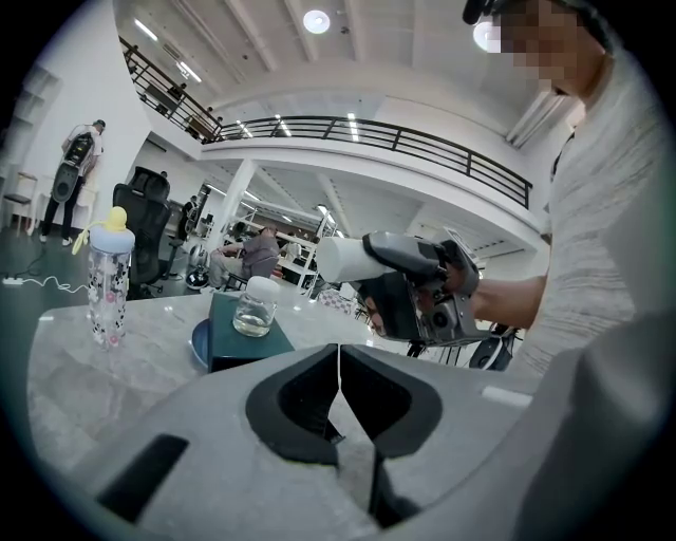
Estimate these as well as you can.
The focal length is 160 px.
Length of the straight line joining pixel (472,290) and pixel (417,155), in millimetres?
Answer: 3169 mm.
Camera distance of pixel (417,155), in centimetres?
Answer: 229.0 cm.
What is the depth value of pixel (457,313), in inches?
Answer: 5.6 in.
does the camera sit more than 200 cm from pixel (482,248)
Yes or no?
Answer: Yes.
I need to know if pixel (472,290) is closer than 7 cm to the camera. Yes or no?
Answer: No.
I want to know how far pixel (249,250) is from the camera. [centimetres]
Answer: 183.0 cm.
